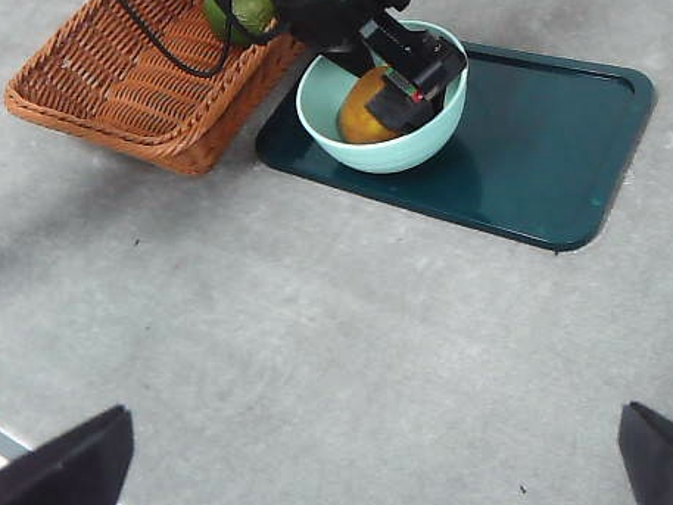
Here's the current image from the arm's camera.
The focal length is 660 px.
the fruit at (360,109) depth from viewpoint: 46.0 cm
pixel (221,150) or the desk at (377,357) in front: the desk at (377,357)
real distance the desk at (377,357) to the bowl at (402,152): 13.3 cm
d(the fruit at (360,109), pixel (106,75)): 26.4 cm
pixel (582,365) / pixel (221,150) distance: 31.6 cm
